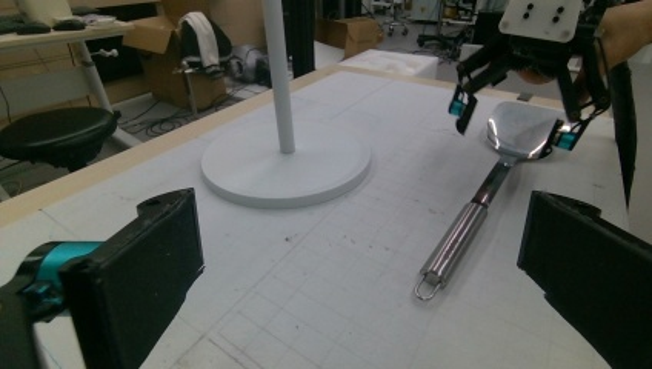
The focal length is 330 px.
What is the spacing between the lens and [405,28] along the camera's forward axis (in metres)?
4.188

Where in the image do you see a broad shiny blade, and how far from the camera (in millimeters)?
(522, 131), 449 millimeters

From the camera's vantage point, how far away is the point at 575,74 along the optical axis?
317 millimetres

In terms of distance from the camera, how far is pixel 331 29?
9.380 feet

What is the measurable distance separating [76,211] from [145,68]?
238.3 cm

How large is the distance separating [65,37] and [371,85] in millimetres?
1212

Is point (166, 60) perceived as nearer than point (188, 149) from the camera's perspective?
No

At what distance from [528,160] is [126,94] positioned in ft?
8.786

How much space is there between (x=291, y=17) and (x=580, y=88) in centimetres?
130.6

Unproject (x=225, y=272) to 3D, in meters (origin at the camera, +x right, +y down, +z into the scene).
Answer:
(-0.082, 0.072, 0.271)

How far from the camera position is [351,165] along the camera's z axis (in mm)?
389

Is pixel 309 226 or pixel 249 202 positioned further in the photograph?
pixel 249 202

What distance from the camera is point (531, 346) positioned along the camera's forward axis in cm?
21.7

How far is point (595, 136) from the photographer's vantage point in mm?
473

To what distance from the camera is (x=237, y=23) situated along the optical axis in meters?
2.451

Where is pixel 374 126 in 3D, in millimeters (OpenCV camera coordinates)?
(73, -87, 505)

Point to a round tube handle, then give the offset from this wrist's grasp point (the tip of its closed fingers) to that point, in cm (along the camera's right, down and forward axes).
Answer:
(455,237), offset (10.2, 3.8, 17.3)

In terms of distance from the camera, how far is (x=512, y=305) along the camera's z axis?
244 millimetres

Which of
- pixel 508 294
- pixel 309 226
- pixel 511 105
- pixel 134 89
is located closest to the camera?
pixel 508 294
